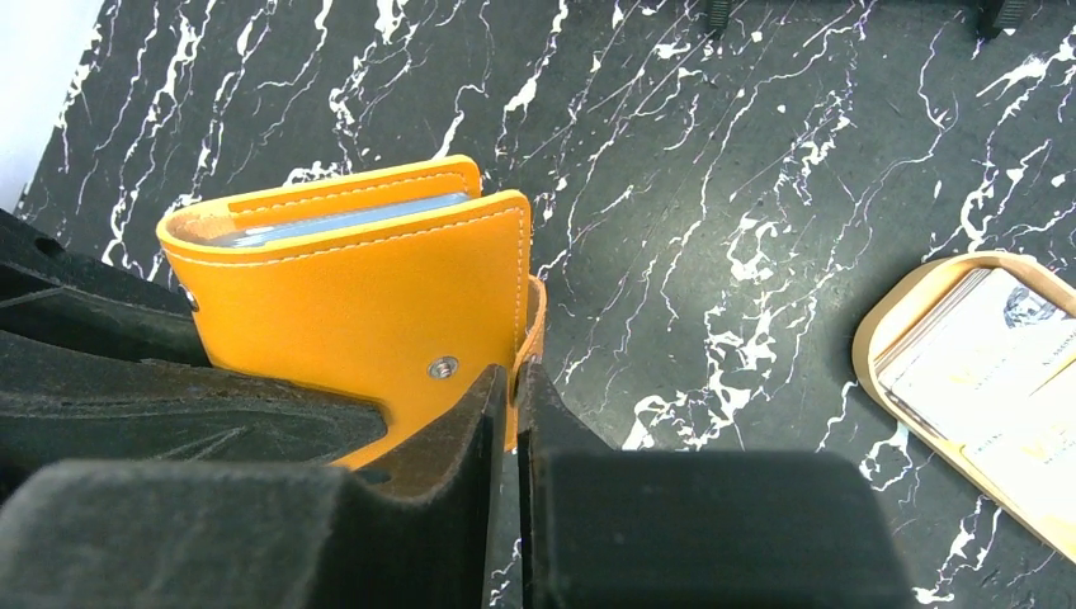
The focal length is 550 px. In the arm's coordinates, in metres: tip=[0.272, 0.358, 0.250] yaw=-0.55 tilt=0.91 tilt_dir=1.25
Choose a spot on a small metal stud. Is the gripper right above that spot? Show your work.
Small metal stud: at (442, 368)
Spot straight below the gripper: (618, 338)
Gap right in the picture ≈ -0.017 m
Gap up in the picture ≈ 0.001 m
Picture right, in the arm's axes = (cos(yaw), sin(yaw)) = (cos(-0.55), sin(-0.55)) = (0.853, -0.523)
Picture up, in the arm's axes = (-sin(yaw), cos(yaw)) = (0.523, 0.853)
Move = gap right × picture right + gap up × picture up = -0.017 × (0.853, -0.523) + 0.001 × (0.523, 0.853) = (-0.014, 0.010) m
New position = tip + move = (0.272, 0.358) + (-0.014, 0.010) = (0.258, 0.368) m
Distance to move = √((-0.014)² + 0.010²) = 0.017 m
Lined up (within 0.02 m)? 0.017 < 0.02, so yes
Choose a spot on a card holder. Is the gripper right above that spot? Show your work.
Card holder: at (371, 310)
Spot straight below the gripper: (618, 338)
Gap right in the picture ≈ -0.023 m
Gap up in the picture ≈ 0.017 m
Picture right, in the arm's axes = (cos(yaw), sin(yaw)) = (cos(-0.55), sin(-0.55)) = (0.853, -0.523)
Picture up, in the arm's axes = (-sin(yaw), cos(yaw)) = (0.523, 0.853)
Move = gap right × picture right + gap up × picture up = -0.023 × (0.853, -0.523) + 0.017 × (0.523, 0.853) = (-0.011, 0.027) m
New position = tip + move = (0.272, 0.358) + (-0.011, 0.027) = (0.261, 0.385) m
Distance to move = √((-0.011)² + 0.027²) = 0.029 m
Lined up (within 0.02 m)? 0.029 ≥ 0.02, so no
